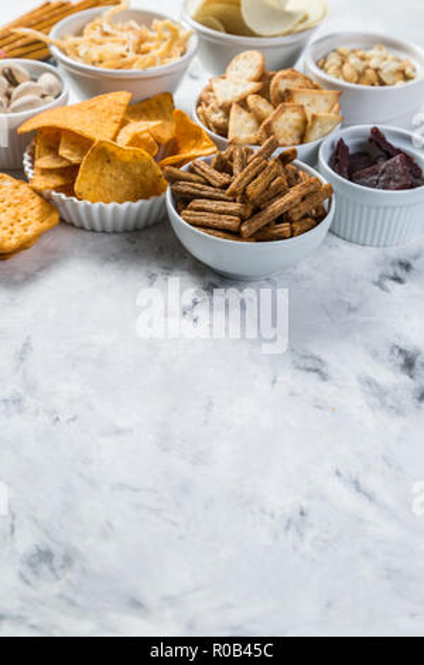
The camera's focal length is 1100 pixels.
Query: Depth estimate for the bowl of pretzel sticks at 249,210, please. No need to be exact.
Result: 75 cm.
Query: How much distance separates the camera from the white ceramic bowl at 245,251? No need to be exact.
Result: 74 cm.
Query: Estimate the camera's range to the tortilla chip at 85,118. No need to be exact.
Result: 80 cm.
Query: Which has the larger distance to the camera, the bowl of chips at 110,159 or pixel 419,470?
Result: The bowl of chips at 110,159.
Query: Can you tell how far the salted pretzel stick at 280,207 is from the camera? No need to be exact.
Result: 75 cm.
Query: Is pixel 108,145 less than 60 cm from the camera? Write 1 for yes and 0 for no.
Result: 0
